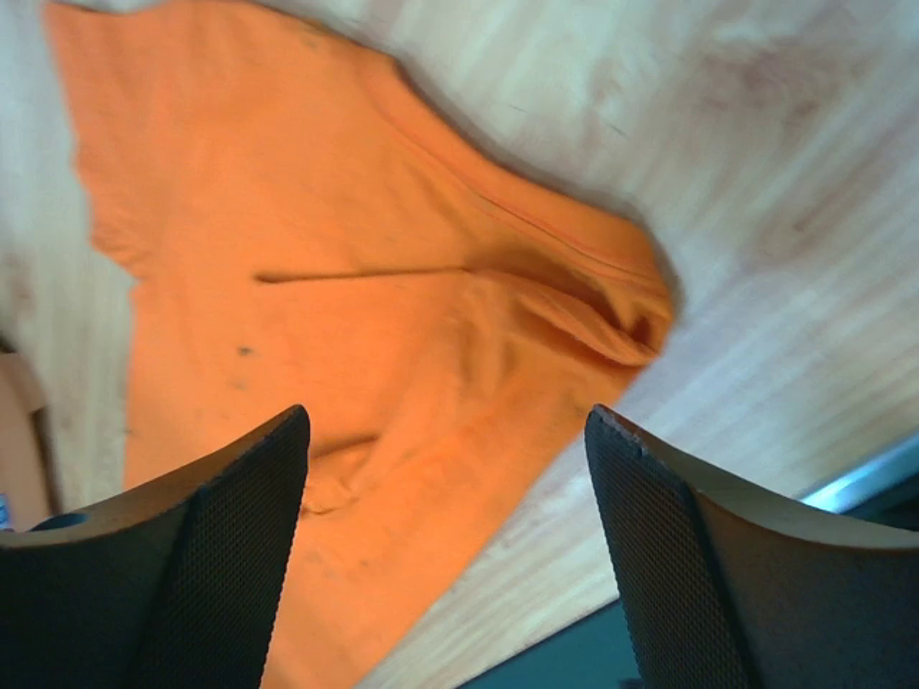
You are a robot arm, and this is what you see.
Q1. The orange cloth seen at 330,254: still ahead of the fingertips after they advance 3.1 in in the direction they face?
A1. Yes.

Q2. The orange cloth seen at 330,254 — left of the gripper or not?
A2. Yes.

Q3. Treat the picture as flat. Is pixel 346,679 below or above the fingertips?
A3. Below.

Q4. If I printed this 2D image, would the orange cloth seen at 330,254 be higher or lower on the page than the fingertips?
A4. Higher.

